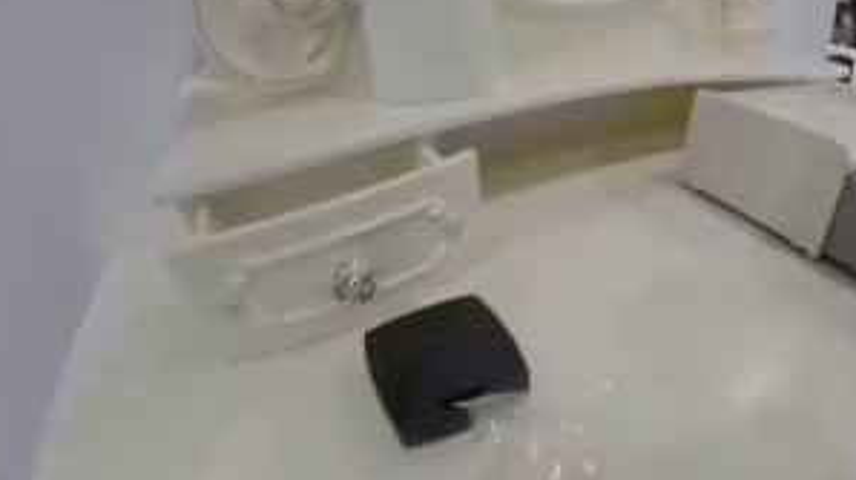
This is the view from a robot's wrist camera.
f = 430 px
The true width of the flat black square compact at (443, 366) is 6 cm.
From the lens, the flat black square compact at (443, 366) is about 19 cm away.
